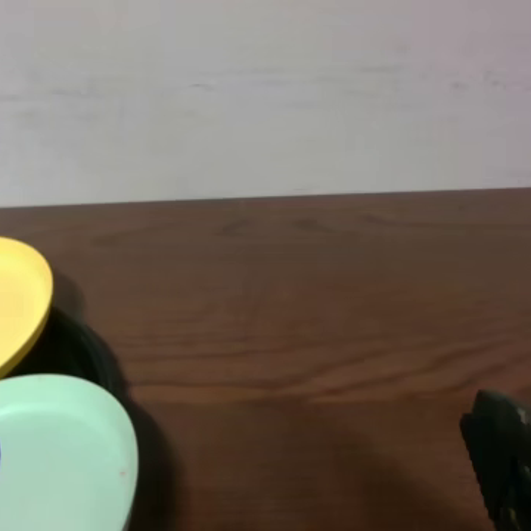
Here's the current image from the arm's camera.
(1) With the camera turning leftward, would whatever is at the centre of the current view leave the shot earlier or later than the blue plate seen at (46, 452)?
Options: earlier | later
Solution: earlier
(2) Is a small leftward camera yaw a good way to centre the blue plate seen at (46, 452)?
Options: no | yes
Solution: yes
